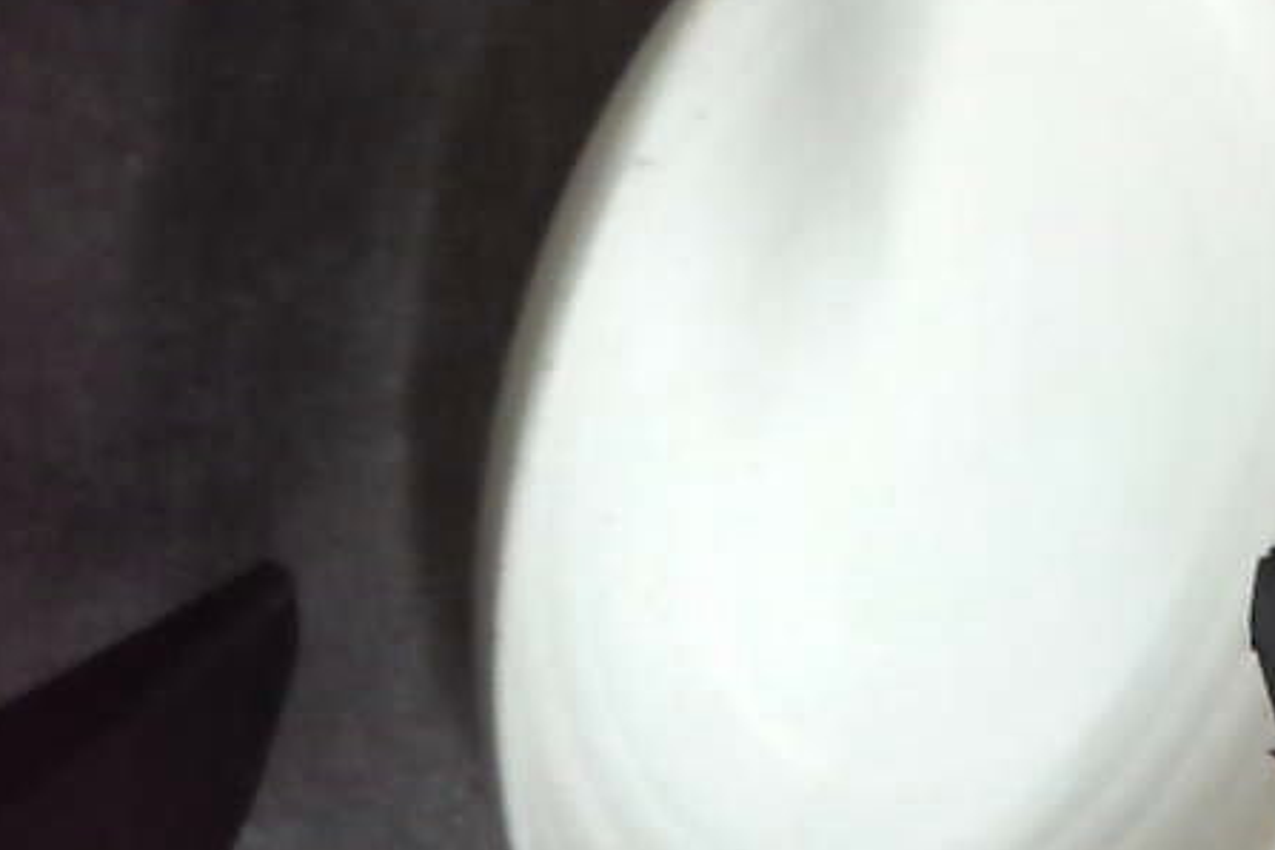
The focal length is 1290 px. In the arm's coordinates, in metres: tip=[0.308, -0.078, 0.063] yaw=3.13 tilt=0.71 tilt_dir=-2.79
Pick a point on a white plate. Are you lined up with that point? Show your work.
White plate: pixel (1002, 278)
Going straight down, the gripper lands at: (587, 502)
Offset right in the picture ≈ 0.078 m
Offset up in the picture ≈ 0.020 m
Picture right, in the arm's axes = (cos(yaw), sin(yaw)) = (cos(3.13), sin(3.13)) = (-1.000, 0.012)
Picture up, in the arm's axes = (-sin(yaw), cos(yaw)) = (-0.012, -1.000)
Move = offset right × picture right + offset up × picture up = 0.078 × (-1.000, 0.012) + 0.020 × (-0.012, -1.000) = (-0.078, -0.019) m
New position = tip + move = (0.308, -0.078) + (-0.078, -0.019) = (0.230, -0.097) m
Distance to move = √((-0.078)² + (-0.019)²) = 0.080 m
Lined up (within 0.02 m)? 0.080 ≥ 0.02, so no
